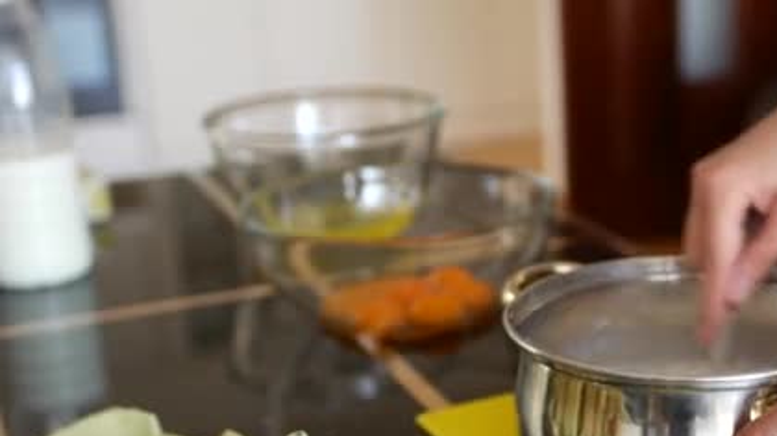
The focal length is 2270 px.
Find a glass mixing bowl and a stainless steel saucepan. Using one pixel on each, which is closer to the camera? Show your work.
Glass mixing bowl: at (400, 244), depth ~ 156.8 cm
Stainless steel saucepan: at (674, 390), depth ~ 113.1 cm
Comparison: 113.1 < 156.8
Answer: stainless steel saucepan
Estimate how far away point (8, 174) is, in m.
1.732
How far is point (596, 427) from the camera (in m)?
1.159
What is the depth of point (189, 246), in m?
1.845
